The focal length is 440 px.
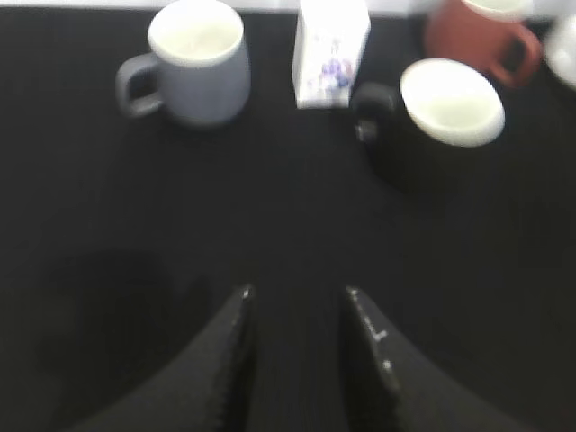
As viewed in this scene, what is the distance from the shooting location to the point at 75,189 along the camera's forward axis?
38.4cm

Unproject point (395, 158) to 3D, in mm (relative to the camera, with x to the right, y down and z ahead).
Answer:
(95, -37, 390)

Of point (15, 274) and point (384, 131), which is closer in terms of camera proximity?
point (15, 274)

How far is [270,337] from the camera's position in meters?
0.34

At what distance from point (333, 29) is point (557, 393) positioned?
0.34 m

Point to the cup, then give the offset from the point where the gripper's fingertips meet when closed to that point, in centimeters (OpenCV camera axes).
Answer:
[441,118], offset (12.3, -10.0, 24.4)

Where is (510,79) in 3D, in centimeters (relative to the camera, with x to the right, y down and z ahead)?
(24.5, -13.4, 49.1)

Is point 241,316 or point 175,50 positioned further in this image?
point 175,50

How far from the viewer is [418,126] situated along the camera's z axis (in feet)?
1.16

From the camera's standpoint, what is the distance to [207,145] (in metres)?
0.42

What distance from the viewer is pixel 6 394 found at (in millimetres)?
302

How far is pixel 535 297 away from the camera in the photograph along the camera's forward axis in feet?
1.22

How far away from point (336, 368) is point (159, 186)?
0.21m

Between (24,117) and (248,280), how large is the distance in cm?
26.4

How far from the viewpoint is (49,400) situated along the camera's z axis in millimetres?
303

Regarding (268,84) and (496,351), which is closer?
(496,351)

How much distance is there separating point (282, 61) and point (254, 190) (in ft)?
0.56

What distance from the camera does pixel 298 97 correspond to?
45.3cm
